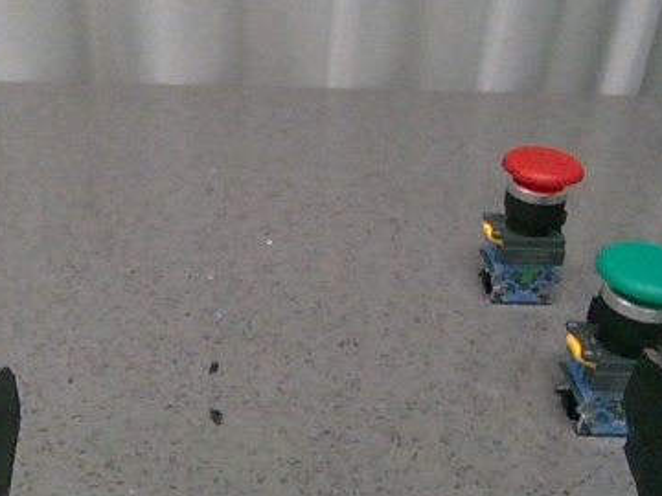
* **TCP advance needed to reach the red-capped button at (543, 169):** 24.2 cm
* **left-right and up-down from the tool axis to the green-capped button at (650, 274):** right 14.4 cm, down 8.1 cm
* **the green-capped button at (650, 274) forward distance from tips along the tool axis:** 15.0 cm
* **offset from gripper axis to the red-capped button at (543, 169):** right 13.6 cm, down 8.1 cm
